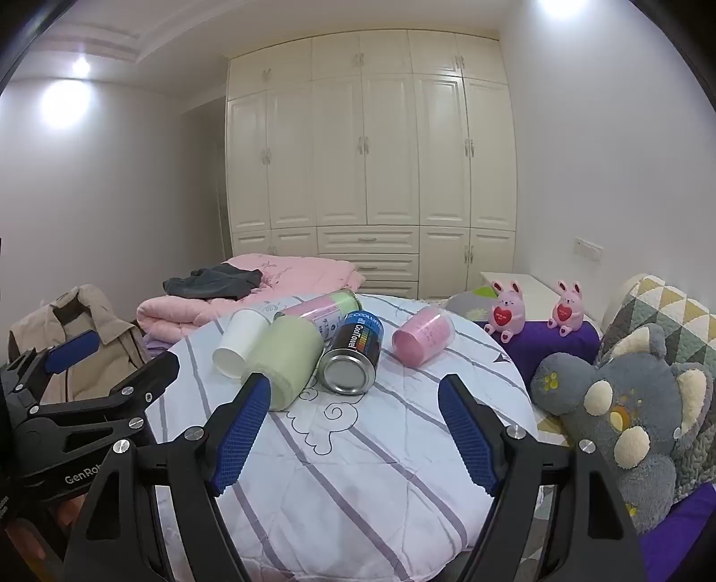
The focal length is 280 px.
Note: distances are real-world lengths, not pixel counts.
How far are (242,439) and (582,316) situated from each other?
0.924 m

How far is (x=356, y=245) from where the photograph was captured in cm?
211.1

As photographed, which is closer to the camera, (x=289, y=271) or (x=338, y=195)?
(x=289, y=271)

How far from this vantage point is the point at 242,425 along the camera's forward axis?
0.279 ft

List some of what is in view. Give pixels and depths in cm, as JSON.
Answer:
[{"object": "white paper cup", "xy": [237, 343], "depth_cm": 33.0}, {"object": "pink-and-green can", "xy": [320, 310], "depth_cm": 40.3}, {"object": "black can", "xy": [355, 354], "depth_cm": 28.8}, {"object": "striped cloth", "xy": [358, 470], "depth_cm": 20.5}, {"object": "pink cup", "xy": [422, 335], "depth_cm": 34.1}, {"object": "pale green cup", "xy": [284, 360], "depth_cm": 27.9}]

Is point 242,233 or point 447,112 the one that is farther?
point 242,233

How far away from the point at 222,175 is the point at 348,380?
400.7 centimetres

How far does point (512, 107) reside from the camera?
145.5 centimetres

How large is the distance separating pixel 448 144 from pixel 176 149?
296.0 centimetres

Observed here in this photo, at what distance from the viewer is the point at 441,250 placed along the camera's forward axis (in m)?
2.019

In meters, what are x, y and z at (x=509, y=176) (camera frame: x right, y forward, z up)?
(1.197, 1.699, 1.004)

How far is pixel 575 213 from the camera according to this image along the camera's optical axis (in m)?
1.029

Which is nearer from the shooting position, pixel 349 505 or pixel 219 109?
pixel 349 505

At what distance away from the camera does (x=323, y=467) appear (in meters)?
0.211

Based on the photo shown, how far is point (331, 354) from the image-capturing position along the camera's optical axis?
29.4 centimetres

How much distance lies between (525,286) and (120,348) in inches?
78.01

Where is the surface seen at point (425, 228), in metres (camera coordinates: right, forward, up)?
(0.539, 1.978, 0.596)

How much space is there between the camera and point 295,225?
2.124m
